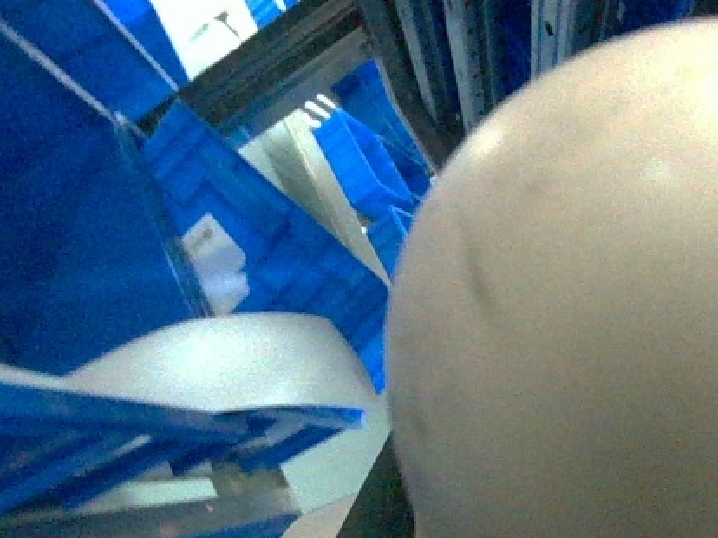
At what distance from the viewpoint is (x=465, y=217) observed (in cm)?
6.6

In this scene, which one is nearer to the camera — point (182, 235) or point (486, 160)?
point (486, 160)

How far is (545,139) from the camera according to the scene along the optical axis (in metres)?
0.062

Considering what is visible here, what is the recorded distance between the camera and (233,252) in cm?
68.2

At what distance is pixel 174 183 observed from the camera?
67.4cm

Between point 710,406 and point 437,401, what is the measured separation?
2.4cm

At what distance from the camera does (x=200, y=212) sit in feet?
2.221

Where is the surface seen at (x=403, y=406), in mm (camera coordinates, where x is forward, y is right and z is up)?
(70, 5, -14)

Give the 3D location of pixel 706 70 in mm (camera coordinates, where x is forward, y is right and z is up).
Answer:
(58, 30, 17)

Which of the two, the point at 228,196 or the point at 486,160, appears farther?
the point at 228,196

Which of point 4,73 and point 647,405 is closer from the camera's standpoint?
point 647,405

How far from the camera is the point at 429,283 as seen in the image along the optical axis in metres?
0.068

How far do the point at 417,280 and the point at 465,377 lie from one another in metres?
0.012

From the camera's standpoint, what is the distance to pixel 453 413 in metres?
0.063

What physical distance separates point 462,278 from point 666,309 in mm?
19

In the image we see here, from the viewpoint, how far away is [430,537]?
6.9 cm

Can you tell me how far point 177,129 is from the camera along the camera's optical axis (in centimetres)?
67.1

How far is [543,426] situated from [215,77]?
0.912m

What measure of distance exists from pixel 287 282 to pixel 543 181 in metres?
0.669

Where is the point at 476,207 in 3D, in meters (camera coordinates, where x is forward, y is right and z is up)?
(0.065, 0.011, 0.006)
